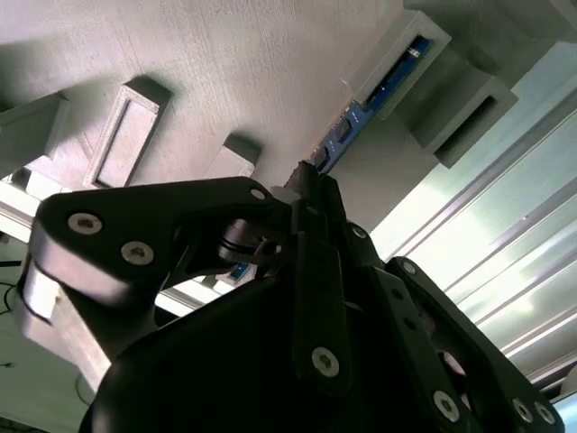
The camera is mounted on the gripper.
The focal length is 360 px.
[request] Looking at this photo, what's the depth of the grey holder block at <132, 129>? (in cm) Number only.
[reply] 15.7
[request] Not the pixel distance, the real one: how far is the grey holder block at <132, 129> from the point at <205, 83>? (in cm) Number only.
[reply] 3.8
[request] Looking at this photo, what's the depth of the point at <515, 320>? (in cm) Number only.
[reply] 23.3
[request] Let me know the depth of the point at <205, 83>. (in cm) Number only.
[reply] 15.4
[request] The point at <544, 172> is further than the point at <186, 202> by how much? (in cm) Number only.
[reply] 8.0
[request] From the camera's viewpoint, is the point at <76, 230> closer in than the point at <471, 177>?
[reply] yep
[request] The point at <315, 60> — depth? (in cm) Number only.
[reply] 14.8
